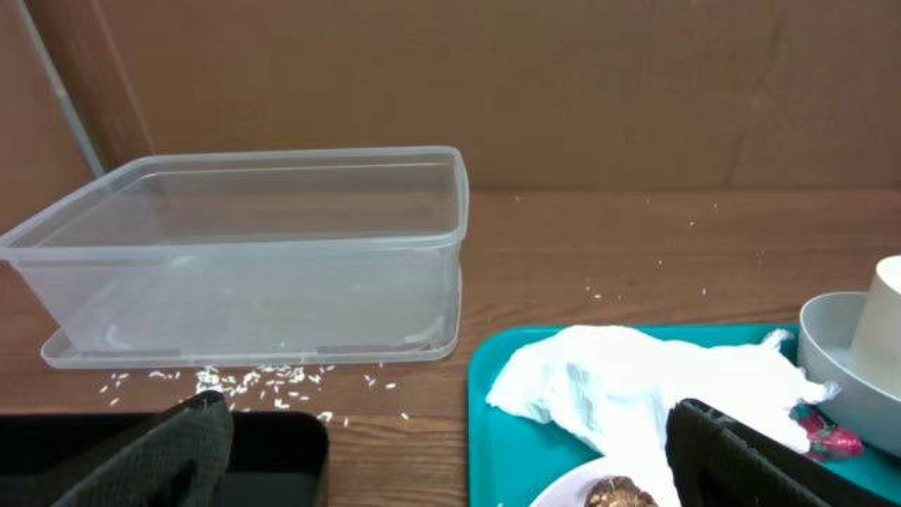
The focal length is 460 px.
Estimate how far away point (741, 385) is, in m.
0.252
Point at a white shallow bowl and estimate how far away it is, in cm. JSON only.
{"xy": [865, 409], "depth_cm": 25.1}
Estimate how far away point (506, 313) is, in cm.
38.8
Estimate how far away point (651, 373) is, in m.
0.259
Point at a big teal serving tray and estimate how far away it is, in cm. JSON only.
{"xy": [524, 451], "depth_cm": 26.9}
